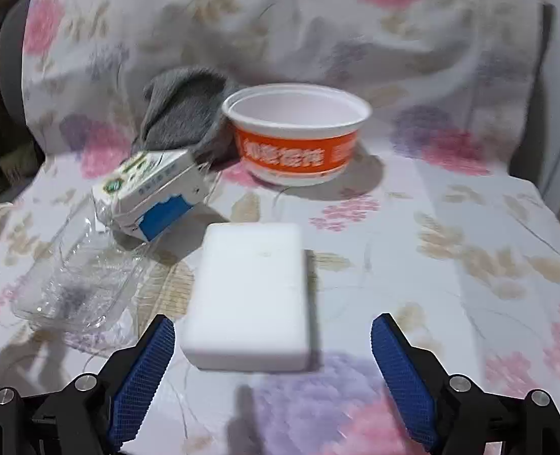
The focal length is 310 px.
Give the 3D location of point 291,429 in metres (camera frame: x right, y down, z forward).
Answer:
(0.007, 0.110, 0.143)

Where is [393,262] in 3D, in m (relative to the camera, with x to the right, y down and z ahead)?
(0.088, 0.026, 0.229)

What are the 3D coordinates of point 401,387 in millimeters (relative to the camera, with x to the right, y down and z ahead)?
(38, 49, 82)

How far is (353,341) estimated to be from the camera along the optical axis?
7.16 inches

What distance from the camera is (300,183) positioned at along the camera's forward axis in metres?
0.293

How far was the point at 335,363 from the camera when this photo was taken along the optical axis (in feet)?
0.565

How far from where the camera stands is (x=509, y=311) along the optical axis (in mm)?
176

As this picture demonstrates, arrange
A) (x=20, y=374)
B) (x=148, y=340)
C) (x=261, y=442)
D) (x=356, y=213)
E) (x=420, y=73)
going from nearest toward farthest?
(x=148, y=340), (x=261, y=442), (x=20, y=374), (x=356, y=213), (x=420, y=73)

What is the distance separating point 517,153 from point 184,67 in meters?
0.486

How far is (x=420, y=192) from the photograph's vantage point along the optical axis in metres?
0.298

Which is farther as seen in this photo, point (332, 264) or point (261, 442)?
point (332, 264)

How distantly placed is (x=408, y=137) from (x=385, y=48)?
0.118 m

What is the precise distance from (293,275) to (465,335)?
0.407ft

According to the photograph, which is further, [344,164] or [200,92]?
[200,92]

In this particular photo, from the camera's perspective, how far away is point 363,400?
0.153m

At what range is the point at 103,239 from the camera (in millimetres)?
262

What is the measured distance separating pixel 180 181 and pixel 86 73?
0.291 metres

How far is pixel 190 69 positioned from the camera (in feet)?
1.027

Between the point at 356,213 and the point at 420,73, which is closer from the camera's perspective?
the point at 356,213

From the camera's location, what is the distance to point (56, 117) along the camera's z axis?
376 millimetres

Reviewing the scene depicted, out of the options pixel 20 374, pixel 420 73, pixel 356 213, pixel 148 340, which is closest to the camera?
pixel 148 340

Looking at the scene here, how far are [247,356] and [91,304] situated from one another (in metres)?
0.139
